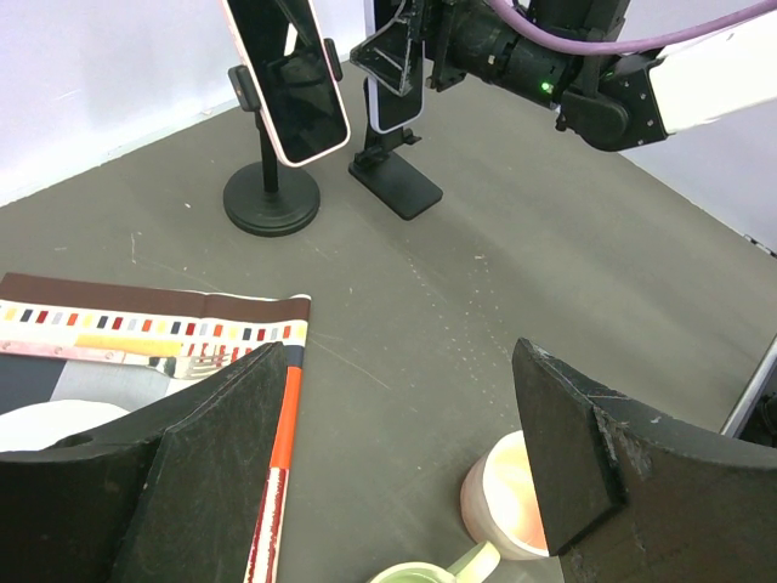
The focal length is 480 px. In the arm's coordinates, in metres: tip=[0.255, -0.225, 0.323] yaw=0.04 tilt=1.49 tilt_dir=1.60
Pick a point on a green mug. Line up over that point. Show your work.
Green mug: at (478, 564)
Where the gripper would land: (357, 525)
Offset right in the picture ≈ 0.082 m
Offset up in the picture ≈ -0.034 m
Picture right, in the arm's axes = (cos(yaw), sin(yaw)) = (cos(0.04), sin(0.04)) = (0.999, 0.040)
Picture up, in the arm's axes = (-sin(yaw), cos(yaw)) = (-0.040, 0.999)
Move = offset right × picture right + offset up × picture up = 0.082 × (0.999, 0.040) + (-0.034) × (-0.040, 0.999) = (0.083, -0.031) m
Target = tip + move = (0.255, -0.225) + (0.083, -0.031) = (0.338, -0.256) m
Length of the move = √(0.083² + (-0.031)²) = 0.089 m
Lined up to begin with (within 0.02 m)? 0.089 ≥ 0.02, so no
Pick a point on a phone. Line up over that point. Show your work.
Phone: at (276, 35)
Where the gripper would land: (357, 525)
Offset right in the picture ≈ -0.094 m
Offset up in the picture ≈ 0.317 m
Picture right, in the arm's axes = (cos(yaw), sin(yaw)) = (cos(0.04), sin(0.04)) = (0.999, 0.040)
Picture up, in the arm's axes = (-sin(yaw), cos(yaw)) = (-0.040, 0.999)
Move = offset right × picture right + offset up × picture up = -0.094 × (0.999, 0.040) + 0.317 × (-0.040, 0.999) = (-0.107, 0.313) m
Target = tip + move = (0.255, -0.225) + (-0.107, 0.313) = (0.148, 0.088) m
Length of the move = √((-0.107)² + 0.313²) = 0.331 m
Lined up to begin with (within 0.02 m)? 0.331 ≥ 0.02, so no
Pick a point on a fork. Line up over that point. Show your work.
Fork: at (176, 367)
Where the gripper would land: (357, 525)
Offset right in the picture ≈ -0.178 m
Offset up in the picture ≈ 0.128 m
Picture right, in the arm's axes = (cos(yaw), sin(yaw)) = (cos(0.04), sin(0.04)) = (0.999, 0.040)
Picture up, in the arm's axes = (-sin(yaw), cos(yaw)) = (-0.040, 0.999)
Move = offset right × picture right + offset up × picture up = -0.178 × (0.999, 0.040) + 0.128 × (-0.040, 0.999) = (-0.183, 0.121) m
Target = tip + move = (0.255, -0.225) + (-0.183, 0.121) = (0.072, -0.104) m
Length of the move = √((-0.183)² + 0.121²) = 0.219 m
Lined up to begin with (within 0.02 m)? 0.219 ≥ 0.02, so no
